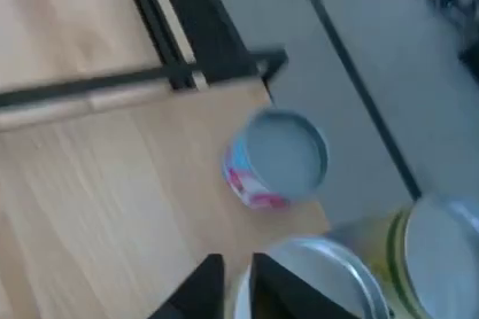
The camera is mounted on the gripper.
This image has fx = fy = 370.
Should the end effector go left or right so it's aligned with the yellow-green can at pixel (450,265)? right
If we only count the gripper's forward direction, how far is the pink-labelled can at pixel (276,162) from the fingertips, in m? 0.124
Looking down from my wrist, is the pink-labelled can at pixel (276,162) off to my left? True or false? false
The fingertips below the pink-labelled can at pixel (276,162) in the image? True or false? true
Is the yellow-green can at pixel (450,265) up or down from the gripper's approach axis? down
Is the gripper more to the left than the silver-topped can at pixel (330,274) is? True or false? true
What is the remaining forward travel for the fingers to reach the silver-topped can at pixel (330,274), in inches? 0.8
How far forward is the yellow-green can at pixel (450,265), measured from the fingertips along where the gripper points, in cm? 5.2
